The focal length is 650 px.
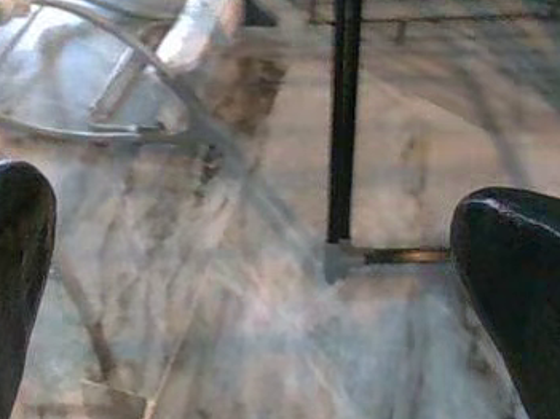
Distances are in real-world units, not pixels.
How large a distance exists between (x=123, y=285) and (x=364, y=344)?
354mm

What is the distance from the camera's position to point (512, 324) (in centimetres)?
9.2

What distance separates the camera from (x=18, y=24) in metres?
1.344

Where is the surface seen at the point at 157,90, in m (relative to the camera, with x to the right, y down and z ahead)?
(-0.233, -0.226, 1.210)

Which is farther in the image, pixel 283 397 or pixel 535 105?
pixel 535 105

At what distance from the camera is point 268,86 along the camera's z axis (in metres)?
1.259

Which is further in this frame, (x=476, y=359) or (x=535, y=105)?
(x=535, y=105)

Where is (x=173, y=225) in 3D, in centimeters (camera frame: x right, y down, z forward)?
(-17.0, 2.5, 102.9)

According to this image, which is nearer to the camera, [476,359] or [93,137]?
[476,359]

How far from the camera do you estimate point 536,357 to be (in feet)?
0.285

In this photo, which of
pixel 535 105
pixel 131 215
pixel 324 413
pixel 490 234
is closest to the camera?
pixel 490 234

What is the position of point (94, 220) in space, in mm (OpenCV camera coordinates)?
(-297, 18, 1027)

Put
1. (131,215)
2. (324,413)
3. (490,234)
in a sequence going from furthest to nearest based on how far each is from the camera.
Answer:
(131,215) → (324,413) → (490,234)

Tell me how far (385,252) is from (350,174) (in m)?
0.137

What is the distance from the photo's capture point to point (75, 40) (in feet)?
4.343

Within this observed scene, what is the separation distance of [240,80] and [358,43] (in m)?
0.488

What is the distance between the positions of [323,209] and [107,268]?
35.4 centimetres

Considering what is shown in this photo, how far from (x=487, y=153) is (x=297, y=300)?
1.504 feet

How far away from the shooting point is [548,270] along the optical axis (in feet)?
0.277

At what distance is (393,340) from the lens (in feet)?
3.040

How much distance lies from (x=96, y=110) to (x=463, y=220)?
1.148 m

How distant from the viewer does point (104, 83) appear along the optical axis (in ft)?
4.071

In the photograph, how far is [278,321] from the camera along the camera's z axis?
0.934 m
